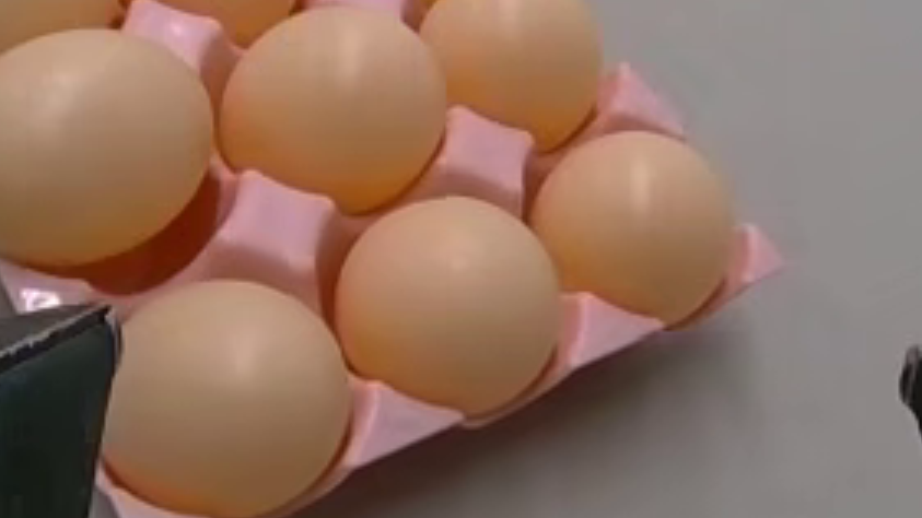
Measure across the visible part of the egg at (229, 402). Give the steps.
Actual size: about 3.7 cm
Edge pixels: (207, 514), (254, 283)
Size in the image = sqrt((254 - 207)^2 + (514 - 283)^2) = 236 px
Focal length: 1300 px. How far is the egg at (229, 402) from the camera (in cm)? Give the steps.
Distance from the camera = focal length * actual size / size in the image = 1300 * 3.7 / 236 = 20.4 cm
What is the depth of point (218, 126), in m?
0.249
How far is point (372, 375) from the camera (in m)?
0.219
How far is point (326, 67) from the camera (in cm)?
23.7
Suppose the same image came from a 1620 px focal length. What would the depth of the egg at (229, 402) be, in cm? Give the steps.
Distance from the camera = focal length * actual size / size in the image = 1620 * 3.7 / 236 = 25.4 cm
